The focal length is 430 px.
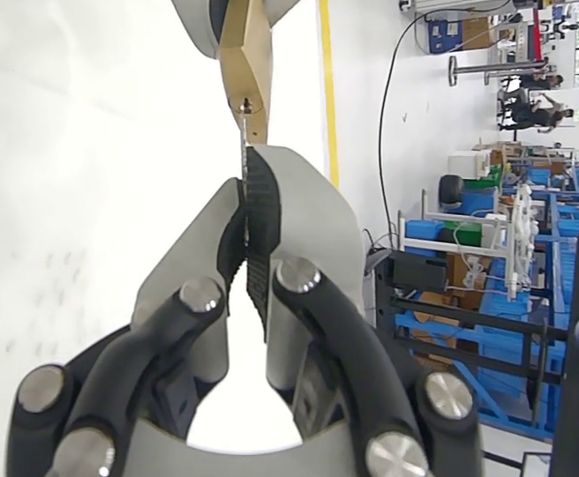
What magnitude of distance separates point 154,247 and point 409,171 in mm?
3133

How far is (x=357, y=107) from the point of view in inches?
90.34

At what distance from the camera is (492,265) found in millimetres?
3073

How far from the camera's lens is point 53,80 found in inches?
8.21

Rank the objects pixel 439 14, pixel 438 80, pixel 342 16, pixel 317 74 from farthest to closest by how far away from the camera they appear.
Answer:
pixel 438 80
pixel 439 14
pixel 342 16
pixel 317 74

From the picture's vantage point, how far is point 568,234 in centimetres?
404.3

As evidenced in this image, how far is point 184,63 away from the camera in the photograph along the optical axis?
292 mm

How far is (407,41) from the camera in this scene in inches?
114.42

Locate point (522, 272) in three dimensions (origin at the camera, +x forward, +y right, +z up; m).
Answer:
(2.968, 1.508, -0.203)

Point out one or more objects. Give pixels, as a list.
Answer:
- brass lock (244, 55)
- key (251, 135)

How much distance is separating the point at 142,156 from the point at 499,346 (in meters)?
2.769

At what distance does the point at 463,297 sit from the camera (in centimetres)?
299.0

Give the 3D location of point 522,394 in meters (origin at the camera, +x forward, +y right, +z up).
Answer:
(2.807, 1.389, -0.919)

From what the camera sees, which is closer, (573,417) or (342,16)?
(342,16)

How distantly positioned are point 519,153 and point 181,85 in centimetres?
671.2

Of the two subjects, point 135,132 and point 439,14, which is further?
point 439,14

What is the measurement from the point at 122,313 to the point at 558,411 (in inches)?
98.96

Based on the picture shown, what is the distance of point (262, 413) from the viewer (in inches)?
17.67
